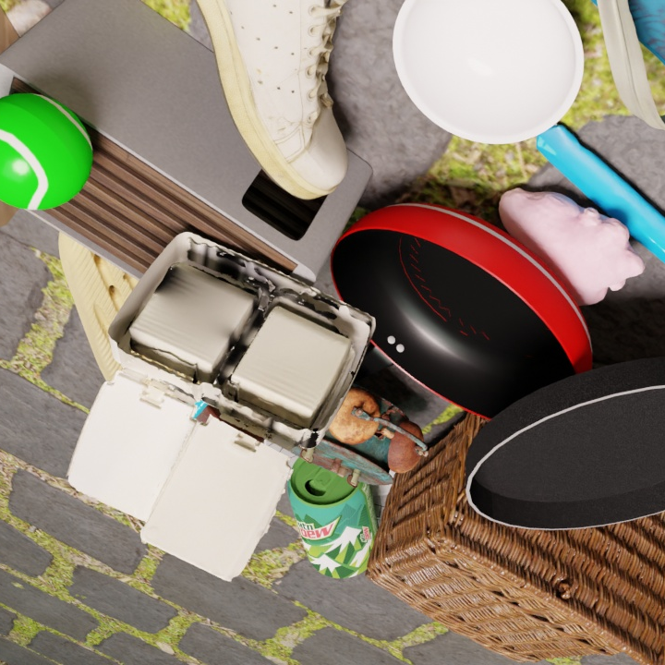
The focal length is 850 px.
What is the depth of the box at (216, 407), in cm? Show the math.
Edge pixels: (58, 245), (353, 383)
Real size ≈ 19.9 cm
Apparent size = √((353 − 58)² + (383 − 245)²) = 326 px
Distance = focal length × real size ÷ apparent size = 850 × 19.9 ÷ 326 = 51.9 cm
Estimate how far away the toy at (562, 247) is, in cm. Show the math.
Edge pixels: (516, 188), (617, 291)
Real size ≈ 9.9 cm
Apparent size = √((617 − 516)² + (291 − 188)²) = 144 px
Distance = focal length × real size ÷ apparent size = 850 × 9.9 ÷ 144 = 58.4 cm
